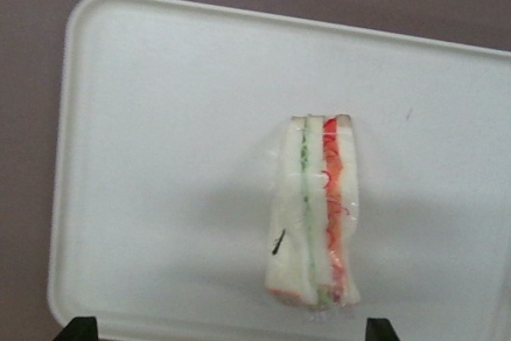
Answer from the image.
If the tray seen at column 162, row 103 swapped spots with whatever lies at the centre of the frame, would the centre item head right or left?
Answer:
left
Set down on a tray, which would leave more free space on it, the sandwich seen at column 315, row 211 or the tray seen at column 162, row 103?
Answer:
the sandwich
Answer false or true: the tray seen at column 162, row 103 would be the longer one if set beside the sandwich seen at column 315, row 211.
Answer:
true
